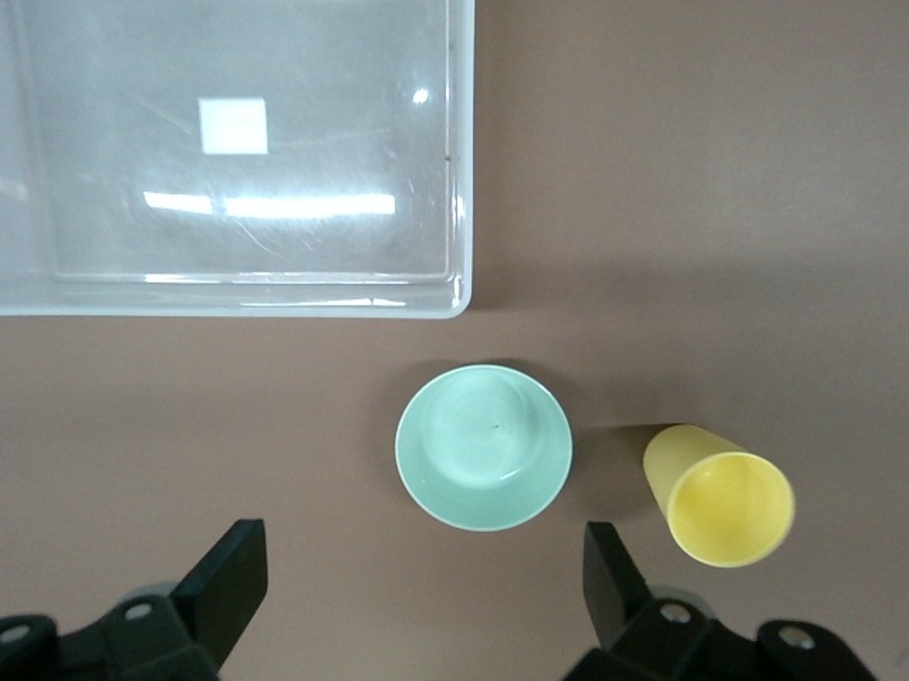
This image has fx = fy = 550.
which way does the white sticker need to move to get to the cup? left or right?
right
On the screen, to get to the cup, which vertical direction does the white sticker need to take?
down
